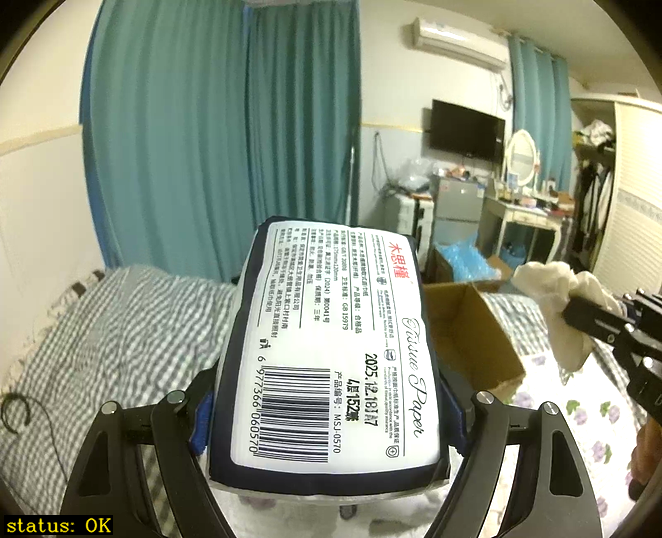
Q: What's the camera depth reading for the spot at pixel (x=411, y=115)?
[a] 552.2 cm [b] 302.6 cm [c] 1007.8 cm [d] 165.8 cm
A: d
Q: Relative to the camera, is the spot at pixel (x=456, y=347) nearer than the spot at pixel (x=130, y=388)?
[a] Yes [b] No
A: b
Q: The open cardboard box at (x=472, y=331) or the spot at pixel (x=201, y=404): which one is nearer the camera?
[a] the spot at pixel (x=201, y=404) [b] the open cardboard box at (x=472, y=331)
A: a
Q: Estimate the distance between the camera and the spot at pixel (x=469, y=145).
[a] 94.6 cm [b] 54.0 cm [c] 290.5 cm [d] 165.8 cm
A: d
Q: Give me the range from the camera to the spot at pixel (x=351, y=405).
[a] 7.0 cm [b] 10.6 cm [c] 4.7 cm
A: a
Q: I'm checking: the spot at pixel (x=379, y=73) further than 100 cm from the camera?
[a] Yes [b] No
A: a
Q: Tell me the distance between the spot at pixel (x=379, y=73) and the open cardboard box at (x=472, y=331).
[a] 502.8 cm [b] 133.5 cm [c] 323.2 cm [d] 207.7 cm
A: d
